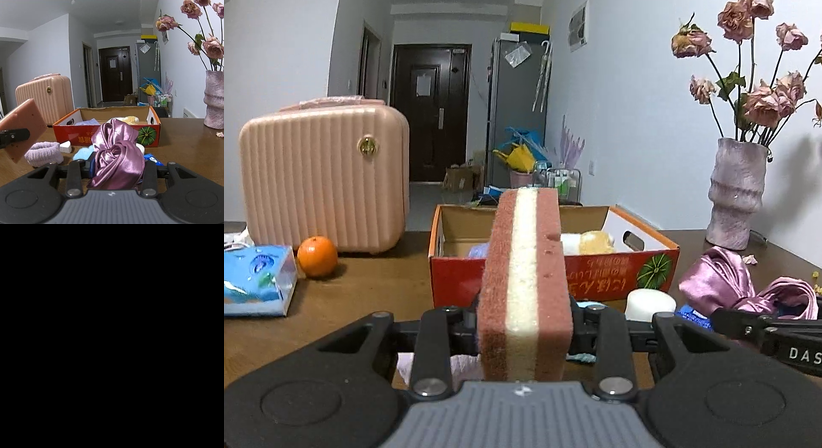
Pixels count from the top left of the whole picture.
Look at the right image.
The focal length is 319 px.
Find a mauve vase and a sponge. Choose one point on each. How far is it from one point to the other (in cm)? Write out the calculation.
Mauve vase: at (737, 191), depth ≈ 56.9 cm
Sponge: at (524, 290), depth ≈ 11.0 cm
Gap across the image ≈ 46.0 cm
Depth gap = 56.9 - 11.0 = 45.9 cm
Total distance = √(gap across the image² + depth gap²) = √(46.0² + 45.9²) = 65.0 cm
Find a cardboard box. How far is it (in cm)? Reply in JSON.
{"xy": [604, 277], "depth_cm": 38.7}
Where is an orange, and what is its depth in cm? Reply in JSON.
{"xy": [317, 256], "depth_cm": 37.9}
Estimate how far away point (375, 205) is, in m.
0.449
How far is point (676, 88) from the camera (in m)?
1.108
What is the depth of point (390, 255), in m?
0.493
